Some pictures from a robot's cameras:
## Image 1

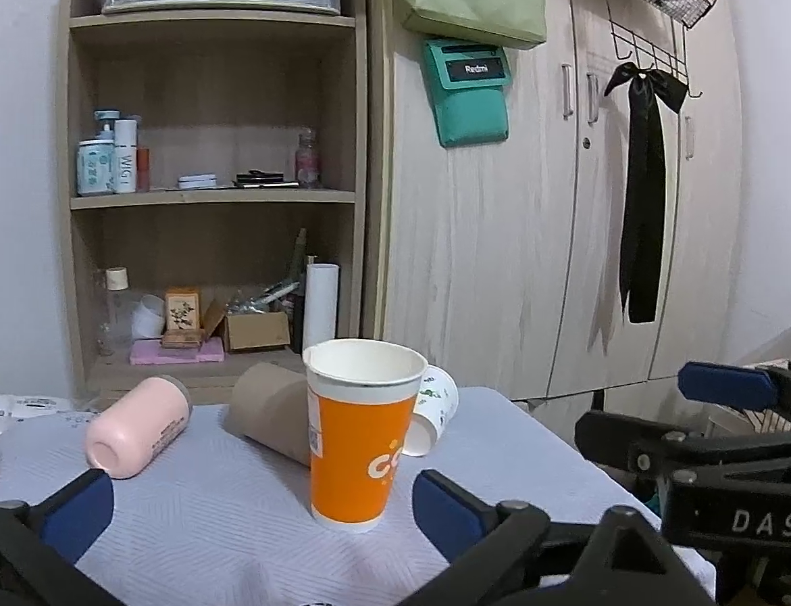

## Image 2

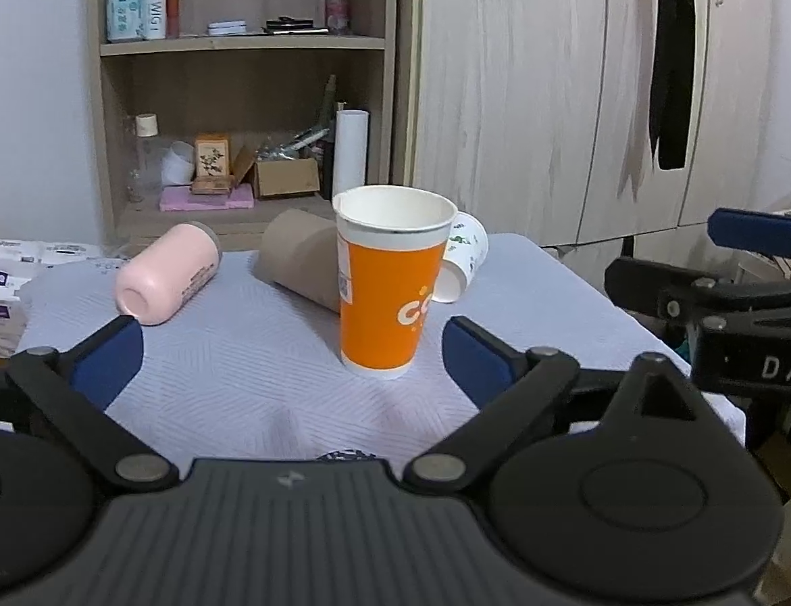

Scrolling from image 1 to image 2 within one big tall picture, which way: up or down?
Down.
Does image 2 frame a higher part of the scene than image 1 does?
No.
